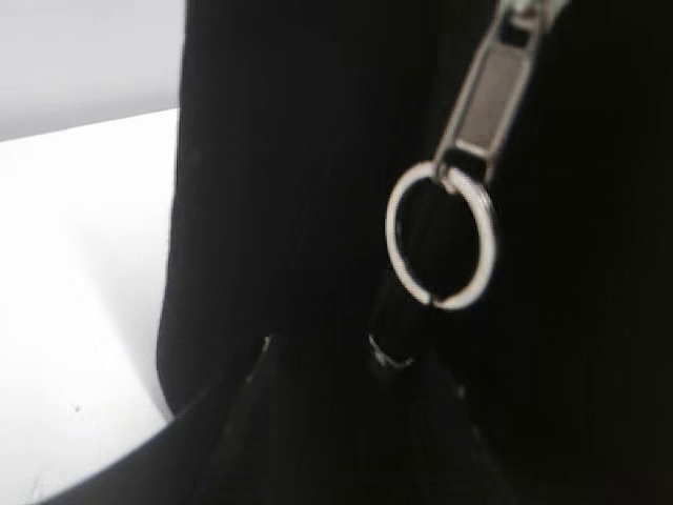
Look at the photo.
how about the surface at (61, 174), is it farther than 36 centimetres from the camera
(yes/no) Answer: no
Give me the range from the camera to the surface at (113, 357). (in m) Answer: That's 0.195 metres.
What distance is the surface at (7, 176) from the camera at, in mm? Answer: Roughly 272 millimetres from the viewpoint.
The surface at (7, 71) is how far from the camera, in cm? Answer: The camera is 32.5 centimetres from the surface at (7, 71).
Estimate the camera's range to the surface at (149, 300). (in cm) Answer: The depth is 22.3 centimetres.
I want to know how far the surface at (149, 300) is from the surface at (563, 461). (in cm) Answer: My estimate is 18.8 centimetres.
